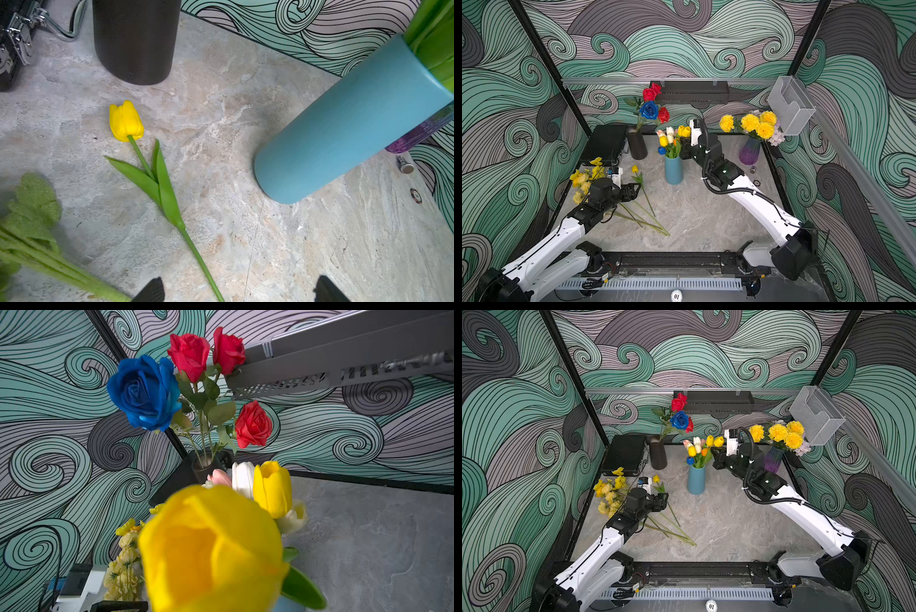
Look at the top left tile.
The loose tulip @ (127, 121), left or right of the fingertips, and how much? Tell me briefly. 134 millimeters to the left to line up with the loose tulip @ (127, 121).
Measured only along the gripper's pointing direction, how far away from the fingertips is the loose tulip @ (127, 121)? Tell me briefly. Close to 176 millimeters.
